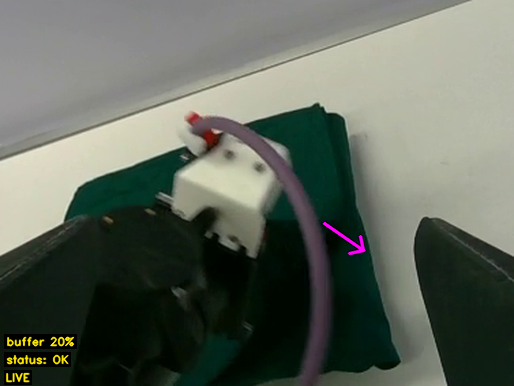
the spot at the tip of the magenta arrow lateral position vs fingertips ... right 0.106m
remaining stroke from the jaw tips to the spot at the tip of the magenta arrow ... 0.184m
